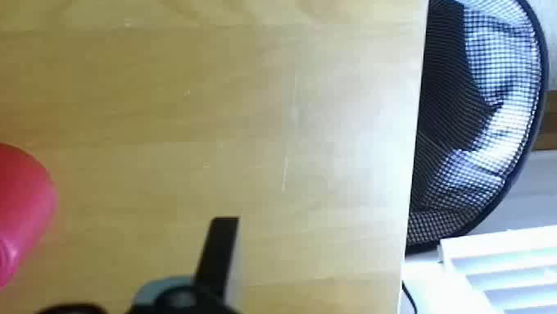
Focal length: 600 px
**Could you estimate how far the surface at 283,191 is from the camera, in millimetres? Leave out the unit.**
448

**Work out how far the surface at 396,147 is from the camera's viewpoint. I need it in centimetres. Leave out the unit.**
45.5

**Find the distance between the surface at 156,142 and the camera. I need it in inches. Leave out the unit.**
16.4

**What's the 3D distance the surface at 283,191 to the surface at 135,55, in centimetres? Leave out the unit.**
14.4

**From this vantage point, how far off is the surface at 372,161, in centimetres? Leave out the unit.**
45.5

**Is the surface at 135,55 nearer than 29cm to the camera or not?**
no

